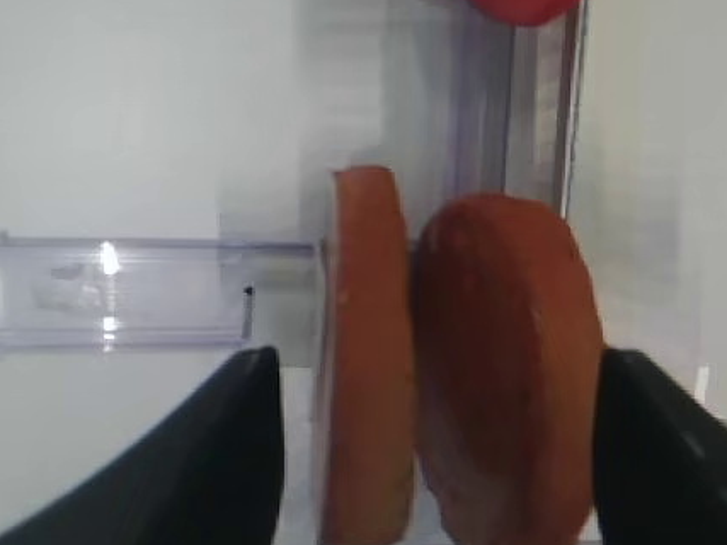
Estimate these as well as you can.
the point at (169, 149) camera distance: 25.1 cm.
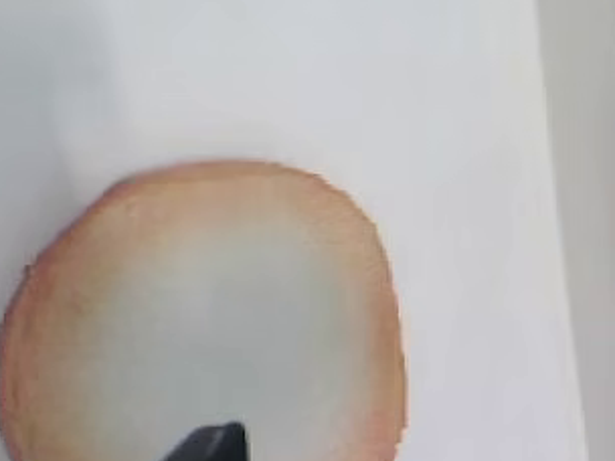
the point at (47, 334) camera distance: 21.1 cm.
